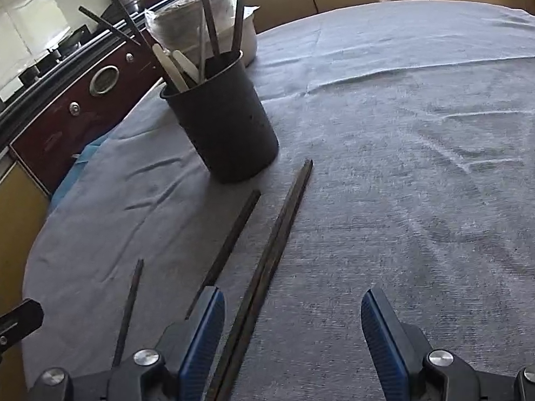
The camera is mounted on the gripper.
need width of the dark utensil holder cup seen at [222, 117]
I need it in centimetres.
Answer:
7.1 centimetres
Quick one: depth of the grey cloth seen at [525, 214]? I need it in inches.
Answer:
7.1 inches
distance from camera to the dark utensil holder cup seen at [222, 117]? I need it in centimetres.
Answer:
26.3 centimetres
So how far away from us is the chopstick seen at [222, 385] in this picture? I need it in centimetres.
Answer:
17.7 centimetres
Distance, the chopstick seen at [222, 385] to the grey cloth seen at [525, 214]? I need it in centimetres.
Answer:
22.3 centimetres
